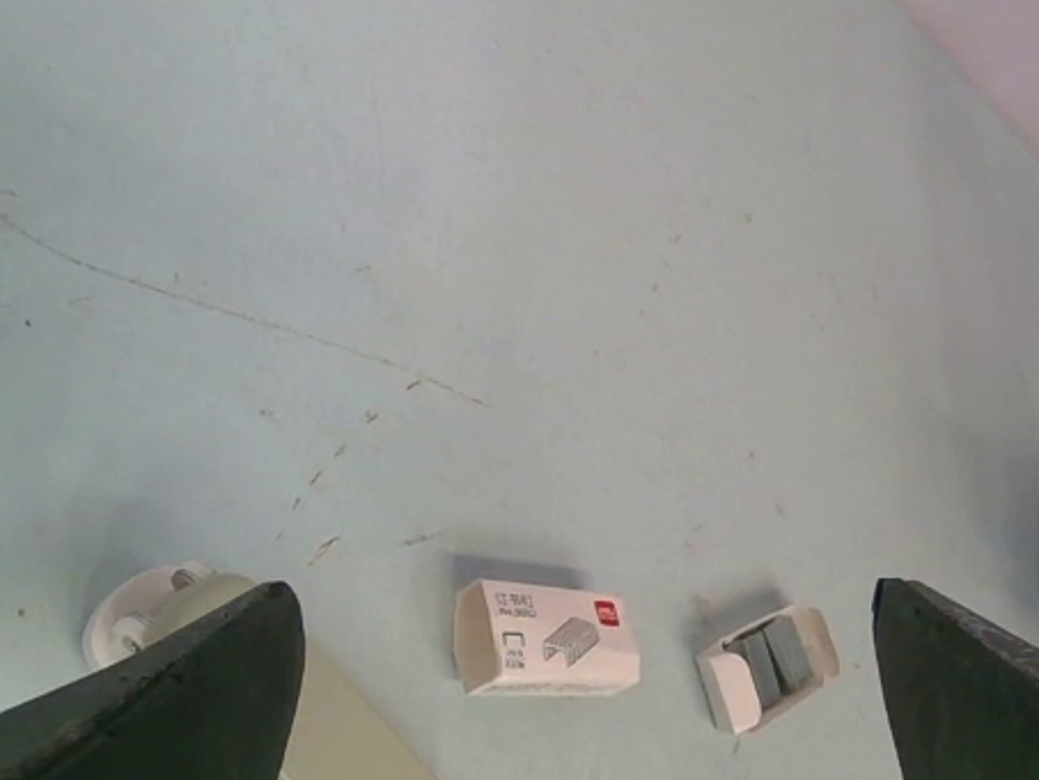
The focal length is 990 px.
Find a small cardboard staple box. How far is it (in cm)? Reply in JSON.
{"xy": [547, 643], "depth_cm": 28.3}
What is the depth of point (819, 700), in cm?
40.3
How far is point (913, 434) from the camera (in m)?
0.510
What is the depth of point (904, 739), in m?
0.137
